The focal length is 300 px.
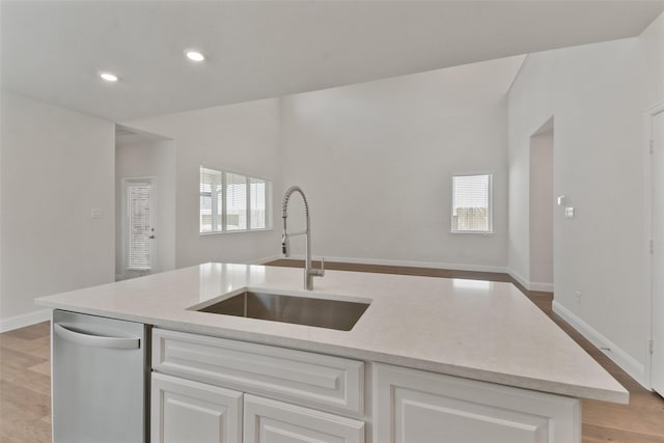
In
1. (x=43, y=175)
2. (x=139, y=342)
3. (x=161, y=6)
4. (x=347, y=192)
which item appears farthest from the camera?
(x=347, y=192)

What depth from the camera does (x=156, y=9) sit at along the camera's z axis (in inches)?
74.7

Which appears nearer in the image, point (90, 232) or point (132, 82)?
point (132, 82)

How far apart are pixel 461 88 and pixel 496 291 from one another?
21.2ft

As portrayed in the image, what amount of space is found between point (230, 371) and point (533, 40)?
111 inches

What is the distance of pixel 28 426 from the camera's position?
174cm

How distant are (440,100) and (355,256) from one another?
4142 millimetres

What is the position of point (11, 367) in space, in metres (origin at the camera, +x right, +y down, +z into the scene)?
(-2.55, 1.16, 2.38)

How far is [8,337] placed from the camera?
2.97m

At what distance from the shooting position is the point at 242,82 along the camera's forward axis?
2.95m

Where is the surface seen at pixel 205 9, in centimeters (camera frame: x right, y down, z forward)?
(-80, -135, 190)

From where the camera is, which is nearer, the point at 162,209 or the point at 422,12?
the point at 422,12

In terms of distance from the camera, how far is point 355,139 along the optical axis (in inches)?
294

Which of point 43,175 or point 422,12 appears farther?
point 43,175

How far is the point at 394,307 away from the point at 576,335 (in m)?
2.98

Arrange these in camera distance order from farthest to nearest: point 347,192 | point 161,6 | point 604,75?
point 347,192 → point 604,75 → point 161,6

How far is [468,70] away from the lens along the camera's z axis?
6543 mm

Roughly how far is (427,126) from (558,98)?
11.2 feet

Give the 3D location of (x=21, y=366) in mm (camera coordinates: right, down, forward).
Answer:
(-2496, 1167, 2400)

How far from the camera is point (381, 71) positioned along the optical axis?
269 cm

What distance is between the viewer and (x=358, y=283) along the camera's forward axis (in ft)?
5.11

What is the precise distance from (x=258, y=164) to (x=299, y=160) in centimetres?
123

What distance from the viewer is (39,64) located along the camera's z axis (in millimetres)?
2602
